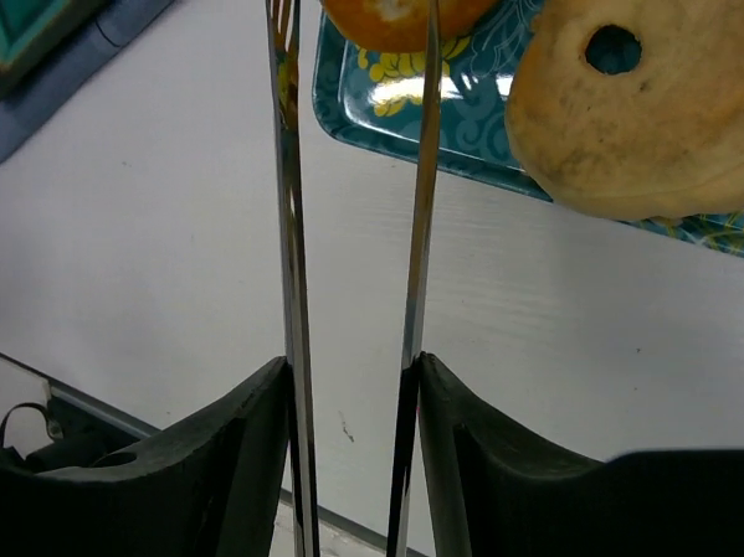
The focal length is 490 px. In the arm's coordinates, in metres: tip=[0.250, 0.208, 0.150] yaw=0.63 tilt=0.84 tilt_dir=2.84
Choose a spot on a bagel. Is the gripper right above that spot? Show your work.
Bagel: pixel (661, 139)
Going straight down, the gripper lands at: (497, 290)
Error right in the picture ~ 0.070 m
Error up in the picture ~ 0.065 m
Picture right, in the arm's axes = (cos(yaw), sin(yaw)) = (cos(0.63), sin(0.63)) = (0.808, 0.589)
Picture up, in the arm's axes = (-sin(yaw), cos(yaw)) = (-0.589, 0.808)
Move = error right * picture right + error up * picture up = 0.070 * (0.808, 0.589) + 0.065 * (-0.589, 0.808) = (0.018, 0.094) m
Goal = tip + move = (0.250, 0.208) + (0.018, 0.094) = (0.268, 0.302) m
Length of the move = sqrt(0.018**2 + 0.094**2) = 0.096 m
Lined up (within 0.02 m)? 0.096 >= 0.02, so no
